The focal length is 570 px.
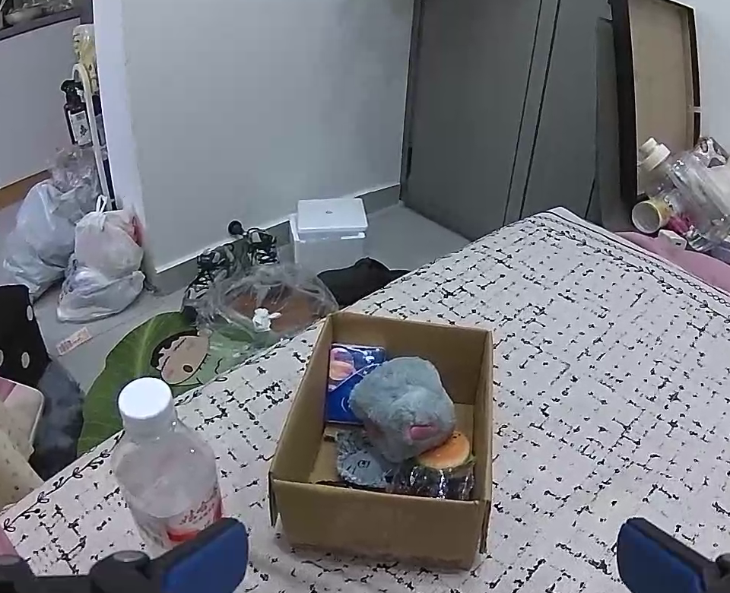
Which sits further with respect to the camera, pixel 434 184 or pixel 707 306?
pixel 434 184

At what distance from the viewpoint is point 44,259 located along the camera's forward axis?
146.2cm

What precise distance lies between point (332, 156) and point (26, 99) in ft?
4.698

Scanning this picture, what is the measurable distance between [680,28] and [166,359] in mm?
1403

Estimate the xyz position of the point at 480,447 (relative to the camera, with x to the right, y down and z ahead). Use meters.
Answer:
(0.093, 0.121, 0.439)

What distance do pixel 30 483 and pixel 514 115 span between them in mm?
1462

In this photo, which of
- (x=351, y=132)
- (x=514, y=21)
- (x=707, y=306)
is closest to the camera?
(x=707, y=306)

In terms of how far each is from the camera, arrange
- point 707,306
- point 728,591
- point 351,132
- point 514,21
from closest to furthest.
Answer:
point 728,591 < point 707,306 < point 514,21 < point 351,132

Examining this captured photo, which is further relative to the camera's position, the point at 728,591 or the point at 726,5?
the point at 726,5

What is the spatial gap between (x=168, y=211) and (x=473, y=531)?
1.317 metres

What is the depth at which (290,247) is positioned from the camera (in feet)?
5.289

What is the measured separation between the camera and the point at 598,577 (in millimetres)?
380

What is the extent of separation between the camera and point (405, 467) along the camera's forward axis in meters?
0.453

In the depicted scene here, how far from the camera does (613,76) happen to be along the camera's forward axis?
2.963 feet

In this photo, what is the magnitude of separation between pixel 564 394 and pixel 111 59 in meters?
1.307

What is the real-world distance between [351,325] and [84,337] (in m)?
1.130

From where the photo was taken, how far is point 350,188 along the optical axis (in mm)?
1862

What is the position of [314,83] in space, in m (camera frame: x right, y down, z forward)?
(-0.158, -0.627, 1.574)

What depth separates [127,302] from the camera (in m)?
1.466

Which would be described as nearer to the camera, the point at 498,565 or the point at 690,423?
the point at 498,565

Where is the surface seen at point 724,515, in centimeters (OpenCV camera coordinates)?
(32.9, 19.3, 41.4)

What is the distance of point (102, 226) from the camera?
53.84 inches

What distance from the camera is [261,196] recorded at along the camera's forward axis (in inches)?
64.65
